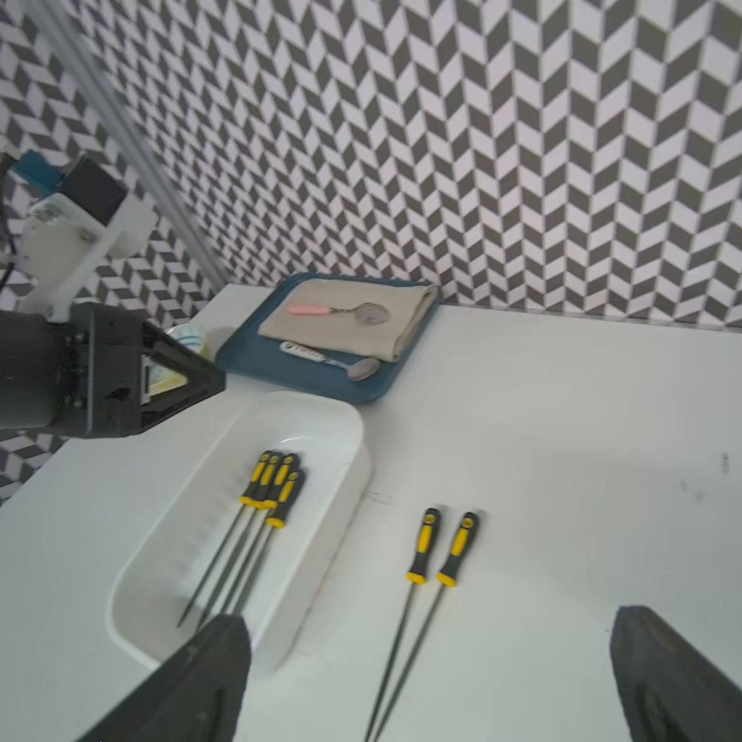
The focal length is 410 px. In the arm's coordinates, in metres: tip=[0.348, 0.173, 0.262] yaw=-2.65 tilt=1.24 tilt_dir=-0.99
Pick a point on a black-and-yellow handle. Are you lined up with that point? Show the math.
Black-and-yellow handle: pixel (469, 524)
Where the gripper would land, going straight down: below the image
Offset right in the image ~ 0.002 m
Offset up in the image ~ 0.143 m
Image right, in the arm's axes = (cos(yaw), sin(yaw)) = (cos(-2.65), sin(-2.65)) = (-0.882, -0.472)
Image up, in the arm's axes = (-sin(yaw), cos(yaw)) = (0.472, -0.882)
Move = offset right * image right + offset up * image up = 0.002 * (-0.882, -0.472) + 0.143 * (0.472, -0.882) = (0.066, -0.127) m
New position = tip + move = (0.348, 0.173) + (0.066, -0.127) = (0.414, 0.046) m
Distance to move = sqrt(0.066**2 + (-0.127)**2) = 0.143 m
Lined up (within 0.02 m)? 0.143 >= 0.02, so no
